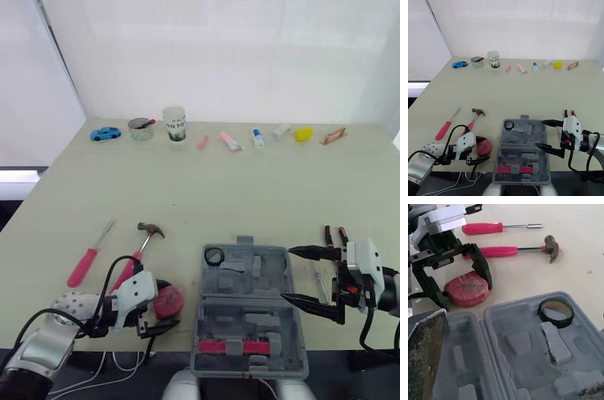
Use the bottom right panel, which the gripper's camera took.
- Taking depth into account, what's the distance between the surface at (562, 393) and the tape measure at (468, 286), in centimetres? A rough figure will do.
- Just about 19 centimetres.
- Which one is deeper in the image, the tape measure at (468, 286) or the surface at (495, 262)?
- The more distant is the surface at (495, 262).
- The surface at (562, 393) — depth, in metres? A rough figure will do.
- The camera is 0.21 metres from the surface at (562, 393).
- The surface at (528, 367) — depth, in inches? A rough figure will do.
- It's roughly 9 inches from the lens.
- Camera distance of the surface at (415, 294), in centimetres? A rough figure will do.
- 32 centimetres or so.
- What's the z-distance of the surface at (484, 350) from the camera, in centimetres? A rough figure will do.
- Depth: 24 centimetres.
